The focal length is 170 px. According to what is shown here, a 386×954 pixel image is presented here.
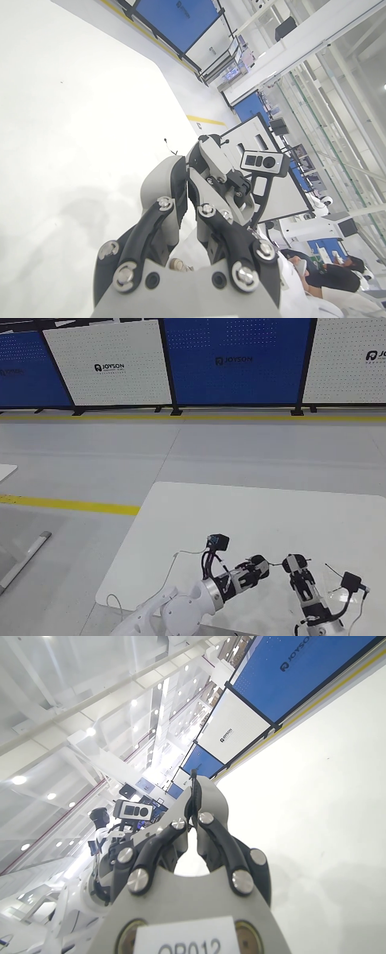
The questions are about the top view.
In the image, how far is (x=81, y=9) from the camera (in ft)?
4.470

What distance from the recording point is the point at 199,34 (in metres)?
2.773

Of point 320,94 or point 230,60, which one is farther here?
point 320,94

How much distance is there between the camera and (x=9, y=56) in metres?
0.217

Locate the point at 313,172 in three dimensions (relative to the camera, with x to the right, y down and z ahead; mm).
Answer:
(3151, 375, 4241)

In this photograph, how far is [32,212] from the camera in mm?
161

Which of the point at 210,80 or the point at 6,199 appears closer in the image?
the point at 6,199

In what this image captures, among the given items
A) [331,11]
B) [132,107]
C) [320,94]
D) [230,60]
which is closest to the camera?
[132,107]

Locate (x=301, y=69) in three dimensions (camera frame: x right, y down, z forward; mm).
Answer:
(2650, -2202, 4089)

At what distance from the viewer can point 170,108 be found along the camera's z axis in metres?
0.554

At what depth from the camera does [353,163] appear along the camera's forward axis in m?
3.898

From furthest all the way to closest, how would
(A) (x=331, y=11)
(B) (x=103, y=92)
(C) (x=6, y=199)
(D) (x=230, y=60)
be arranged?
(D) (x=230, y=60)
(A) (x=331, y=11)
(B) (x=103, y=92)
(C) (x=6, y=199)

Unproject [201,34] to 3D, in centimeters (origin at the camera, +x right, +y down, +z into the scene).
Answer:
(13.3, -210.0, 279.7)

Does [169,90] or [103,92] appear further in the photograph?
[169,90]

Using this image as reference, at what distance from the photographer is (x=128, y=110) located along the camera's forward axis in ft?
1.227

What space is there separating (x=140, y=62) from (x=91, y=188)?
0.472 metres

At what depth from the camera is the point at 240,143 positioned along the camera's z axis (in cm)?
112.5

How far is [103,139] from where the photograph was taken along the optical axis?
0.922 ft

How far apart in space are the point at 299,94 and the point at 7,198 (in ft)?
17.230

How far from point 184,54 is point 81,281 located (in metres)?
3.497

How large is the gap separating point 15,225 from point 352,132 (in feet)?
17.701

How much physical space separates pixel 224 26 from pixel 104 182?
3.576 metres

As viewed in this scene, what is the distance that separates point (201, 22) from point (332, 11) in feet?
6.684
